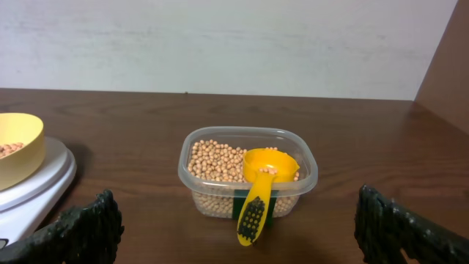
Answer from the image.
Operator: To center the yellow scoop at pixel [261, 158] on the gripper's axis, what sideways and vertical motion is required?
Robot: Right 36 millimetres; down 89 millimetres.
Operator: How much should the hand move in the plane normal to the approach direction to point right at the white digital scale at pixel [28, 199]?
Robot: Left 231 millimetres; down 109 millimetres.
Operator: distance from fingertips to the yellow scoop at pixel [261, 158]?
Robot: 215 millimetres.
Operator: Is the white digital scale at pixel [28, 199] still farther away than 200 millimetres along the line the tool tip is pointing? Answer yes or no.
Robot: No.
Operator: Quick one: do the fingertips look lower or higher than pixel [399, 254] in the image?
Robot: Higher.
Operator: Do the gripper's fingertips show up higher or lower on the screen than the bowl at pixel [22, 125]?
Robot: Lower.
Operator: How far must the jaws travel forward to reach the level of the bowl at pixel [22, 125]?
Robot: 209 millimetres.
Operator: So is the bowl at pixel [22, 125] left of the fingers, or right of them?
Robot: Left.
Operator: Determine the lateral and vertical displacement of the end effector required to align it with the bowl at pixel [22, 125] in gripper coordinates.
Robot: Left 276 millimetres; down 51 millimetres.
